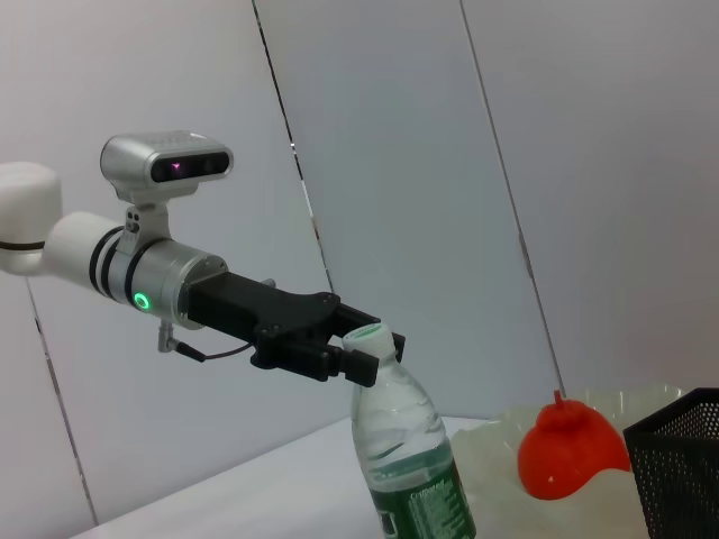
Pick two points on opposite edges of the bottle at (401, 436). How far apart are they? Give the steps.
True size ≈ 6.2 cm
Endpoints: (356, 451), (443, 424)
Size in the image = √((443 − 356)² + (451 − 424)²) = 91 px
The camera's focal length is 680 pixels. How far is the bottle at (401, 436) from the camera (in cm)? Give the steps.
Distance from the camera = focal length × true size / size in the image = 680 × 6.2 / 91 = 46.3 cm
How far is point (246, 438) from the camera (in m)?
0.957
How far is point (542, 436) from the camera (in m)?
0.558
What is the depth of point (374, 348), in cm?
44.8
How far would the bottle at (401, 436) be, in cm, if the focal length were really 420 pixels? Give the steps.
Distance from the camera = focal length × true size / size in the image = 420 × 6.2 / 91 = 28.6 cm
